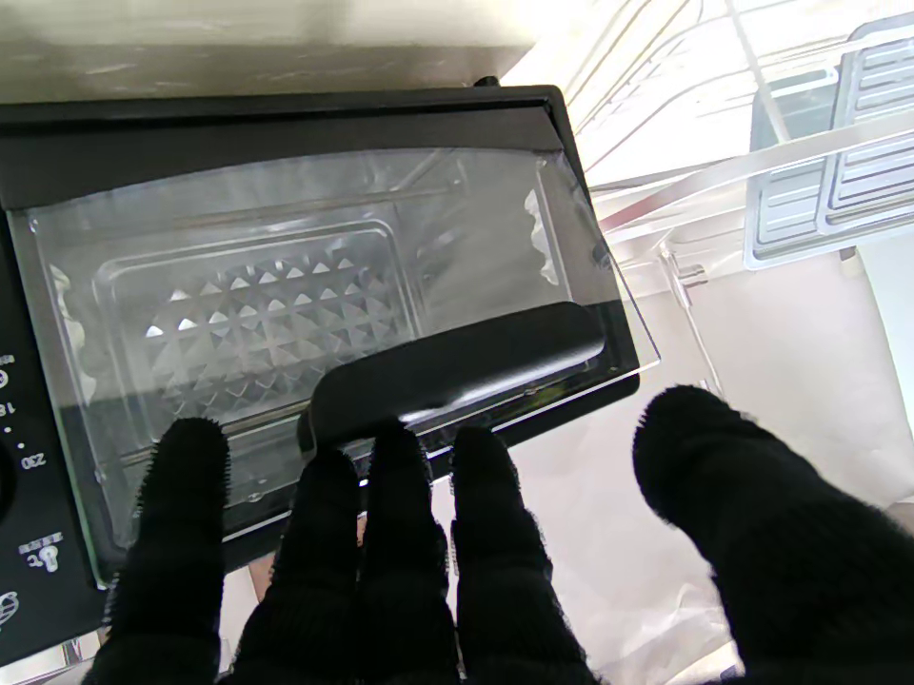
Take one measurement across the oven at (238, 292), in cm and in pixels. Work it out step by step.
Real size ≈ 18.0 cm
Opposite edges: (231, 98), (248, 561)
Size in pixels = √((248 - 231)² + (561 - 98)²) = 463 px
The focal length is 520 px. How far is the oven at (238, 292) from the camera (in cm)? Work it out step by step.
Depth = focal length × real size / size in pixels = 520 × 18.0 / 463 = 20.2 cm
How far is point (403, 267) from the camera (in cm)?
24.2
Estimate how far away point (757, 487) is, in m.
0.068
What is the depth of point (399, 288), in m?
0.241
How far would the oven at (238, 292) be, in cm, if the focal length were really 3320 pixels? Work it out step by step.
Depth = focal length × real size / size in pixels = 3320 × 18.0 / 463 = 129.1 cm
